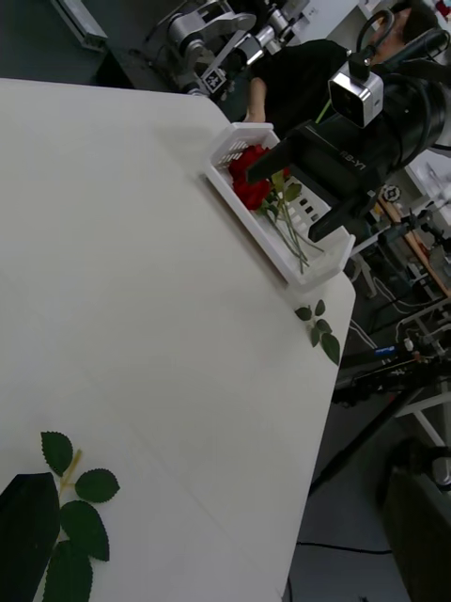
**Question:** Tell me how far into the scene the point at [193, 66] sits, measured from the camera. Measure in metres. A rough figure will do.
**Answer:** 2.0 metres

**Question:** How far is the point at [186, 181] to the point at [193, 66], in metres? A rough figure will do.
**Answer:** 1.7 metres

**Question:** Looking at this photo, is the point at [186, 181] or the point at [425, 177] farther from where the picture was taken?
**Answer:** the point at [425, 177]

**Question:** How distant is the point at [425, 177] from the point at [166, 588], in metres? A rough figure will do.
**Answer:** 3.4 metres

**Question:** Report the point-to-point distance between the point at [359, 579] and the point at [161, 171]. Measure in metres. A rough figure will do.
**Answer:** 2.0 metres

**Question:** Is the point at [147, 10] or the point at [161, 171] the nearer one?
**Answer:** the point at [161, 171]

